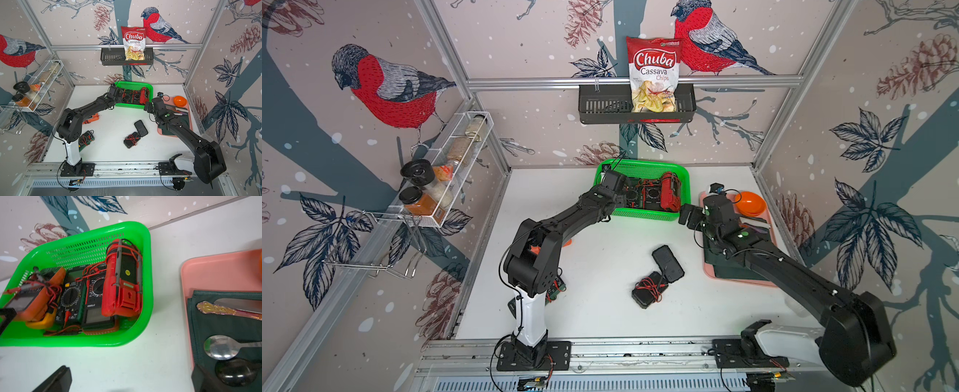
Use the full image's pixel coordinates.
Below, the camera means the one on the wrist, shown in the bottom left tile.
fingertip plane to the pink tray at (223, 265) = 23.1cm
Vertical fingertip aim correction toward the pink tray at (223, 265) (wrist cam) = up
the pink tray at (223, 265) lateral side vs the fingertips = right
